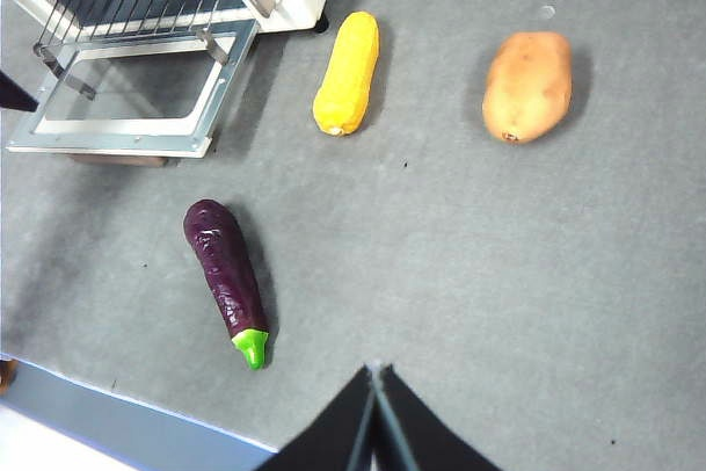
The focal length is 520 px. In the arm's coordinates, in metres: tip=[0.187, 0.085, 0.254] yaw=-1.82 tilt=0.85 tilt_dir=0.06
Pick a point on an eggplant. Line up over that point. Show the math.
Eggplant: at (212, 231)
Where the gripper would land: (498, 465)
Gap right in the picture: about -0.225 m
Gap up in the picture: about 0.191 m
Picture right, in the arm's axes = (cos(yaw), sin(yaw)) = (cos(-1.82), sin(-1.82)) = (-0.247, -0.969)
Picture up, in the arm's axes = (-sin(yaw), cos(yaw)) = (0.969, -0.247)
Move = gap right * picture right + gap up * picture up = -0.225 * (-0.247, -0.969) + 0.191 * (0.969, -0.247) = (0.241, 0.171) m
New position = tip + move = (0.187, 0.085) + (0.241, 0.171) = (0.428, 0.256) m
Length of the move = sqrt(0.241^2 + 0.171^2) = 0.296 m
Lined up already (within 0.02 m)? 0.296 >= 0.02, so no
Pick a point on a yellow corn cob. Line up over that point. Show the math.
Yellow corn cob: at (341, 101)
Where the gripper would land: (498, 465)
Gap right in the picture: about -0.106 m
Gap up in the picture: about 0.298 m
Picture right, in the arm's axes = (cos(yaw), sin(yaw)) = (cos(-1.82), sin(-1.82)) = (-0.247, -0.969)
Picture up, in the arm's axes = (-sin(yaw), cos(yaw)) = (0.969, -0.247)
Move = gap right * picture right + gap up * picture up = -0.106 * (-0.247, -0.969) + 0.298 * (0.969, -0.247) = (0.315, 0.029) m
New position = tip + move = (0.187, 0.085) + (0.315, 0.029) = (0.502, 0.114) m
Length of the move = sqrt(0.315^2 + 0.029^2) = 0.316 m
Lined up already (within 0.02 m)? 0.316 >= 0.02, so no
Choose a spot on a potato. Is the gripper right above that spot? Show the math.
Potato: at (529, 78)
Where the gripper would land: (498, 465)
Gap right in the picture: about 0.051 m
Gap up in the picture: about 0.258 m
Picture right, in the arm's axes = (cos(yaw), sin(yaw)) = (cos(-1.82), sin(-1.82)) = (-0.247, -0.969)
Picture up, in the arm's axes = (-sin(yaw), cos(yaw)) = (0.969, -0.247)
Move = gap right * picture right + gap up * picture up = 0.051 * (-0.247, -0.969) + 0.258 * (0.969, -0.247) = (0.237, -0.113) m
New position = tip + move = (0.187, 0.085) + (0.237, -0.113) = (0.424, -0.028) m
Length of the move = sqrt(0.237^2 + (-0.113)^2) = 0.263 m
Lined up (within 0.02 m)? 0.263 >= 0.02, so no
